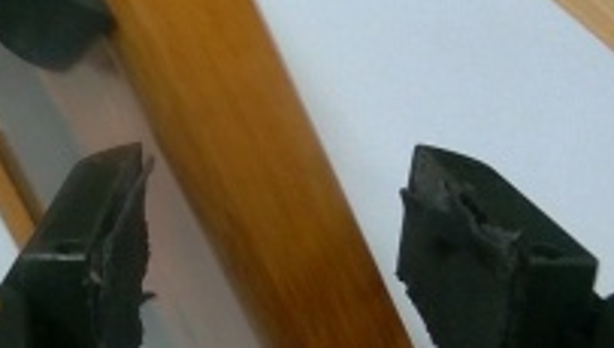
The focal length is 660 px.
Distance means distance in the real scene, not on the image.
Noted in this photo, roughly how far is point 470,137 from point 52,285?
302 mm

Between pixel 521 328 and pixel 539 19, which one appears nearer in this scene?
pixel 521 328

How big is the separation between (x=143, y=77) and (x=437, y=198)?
0.044 meters

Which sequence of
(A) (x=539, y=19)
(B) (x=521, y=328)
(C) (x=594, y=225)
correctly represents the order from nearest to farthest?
(B) (x=521, y=328), (C) (x=594, y=225), (A) (x=539, y=19)

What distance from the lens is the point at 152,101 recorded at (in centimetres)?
8.7

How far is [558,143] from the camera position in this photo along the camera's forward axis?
355 mm

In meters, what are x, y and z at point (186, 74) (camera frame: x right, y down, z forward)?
(-0.016, -0.013, 0.086)

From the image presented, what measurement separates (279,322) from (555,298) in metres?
0.035

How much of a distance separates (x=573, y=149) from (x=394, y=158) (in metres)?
0.095

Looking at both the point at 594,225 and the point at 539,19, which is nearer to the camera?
the point at 594,225

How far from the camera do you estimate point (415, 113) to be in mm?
352

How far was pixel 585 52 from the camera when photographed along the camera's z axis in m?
0.412

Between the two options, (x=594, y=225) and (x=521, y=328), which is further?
(x=594, y=225)

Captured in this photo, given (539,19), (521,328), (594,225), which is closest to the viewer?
(521,328)

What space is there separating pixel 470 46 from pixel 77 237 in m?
0.358

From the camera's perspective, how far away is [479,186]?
0.298 feet

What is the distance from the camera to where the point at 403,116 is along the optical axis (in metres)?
0.350

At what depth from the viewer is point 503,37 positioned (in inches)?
16.12

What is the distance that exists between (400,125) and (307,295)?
0.851ft

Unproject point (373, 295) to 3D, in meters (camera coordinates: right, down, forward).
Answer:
(0.009, 0.018, 0.099)

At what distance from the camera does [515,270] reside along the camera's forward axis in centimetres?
7.5

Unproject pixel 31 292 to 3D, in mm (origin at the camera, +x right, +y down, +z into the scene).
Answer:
(-29, 13, 67)

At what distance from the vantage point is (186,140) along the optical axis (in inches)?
3.48
